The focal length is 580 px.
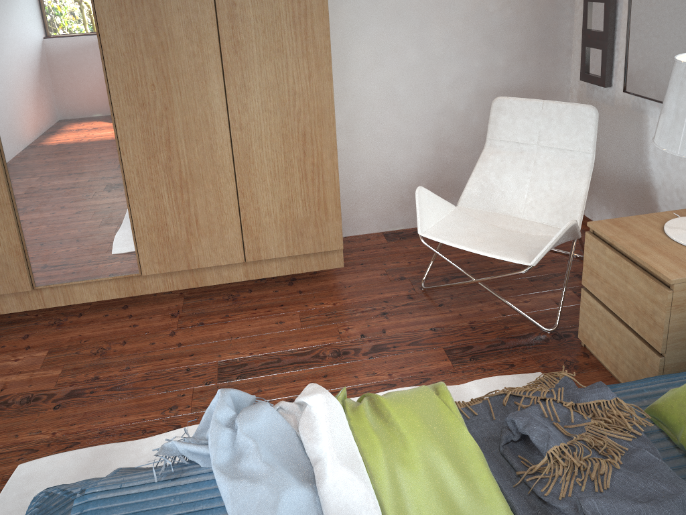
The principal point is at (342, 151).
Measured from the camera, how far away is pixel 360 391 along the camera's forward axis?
6.78 feet

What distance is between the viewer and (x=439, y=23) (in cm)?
303

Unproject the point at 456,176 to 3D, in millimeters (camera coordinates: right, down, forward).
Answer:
(640, 143, 3296)

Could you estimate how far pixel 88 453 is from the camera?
1.85 metres

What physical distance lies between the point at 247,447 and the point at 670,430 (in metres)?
1.00

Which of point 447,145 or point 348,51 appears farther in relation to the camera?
point 447,145

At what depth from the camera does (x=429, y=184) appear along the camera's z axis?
10.8 ft

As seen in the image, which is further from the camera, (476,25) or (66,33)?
(476,25)

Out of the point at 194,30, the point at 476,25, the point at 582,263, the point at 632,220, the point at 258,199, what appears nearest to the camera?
the point at 632,220

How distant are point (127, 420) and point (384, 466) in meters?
1.13

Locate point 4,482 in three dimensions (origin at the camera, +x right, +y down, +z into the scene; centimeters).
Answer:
(-103, 100, 177)

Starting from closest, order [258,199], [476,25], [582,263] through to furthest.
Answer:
[258,199], [582,263], [476,25]

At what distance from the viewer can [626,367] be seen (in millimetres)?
1944

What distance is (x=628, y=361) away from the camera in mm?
1931

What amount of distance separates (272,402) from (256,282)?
0.86m

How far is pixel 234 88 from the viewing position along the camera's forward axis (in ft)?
7.70

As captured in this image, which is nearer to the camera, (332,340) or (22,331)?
(332,340)

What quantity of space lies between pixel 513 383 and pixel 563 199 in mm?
897

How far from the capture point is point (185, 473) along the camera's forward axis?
1.40 meters

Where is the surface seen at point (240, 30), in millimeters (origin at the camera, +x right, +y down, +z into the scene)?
(-403, -473, 2288)

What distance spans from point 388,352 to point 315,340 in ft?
1.00

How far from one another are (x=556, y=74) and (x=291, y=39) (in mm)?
1650

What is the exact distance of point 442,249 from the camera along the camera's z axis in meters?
3.07
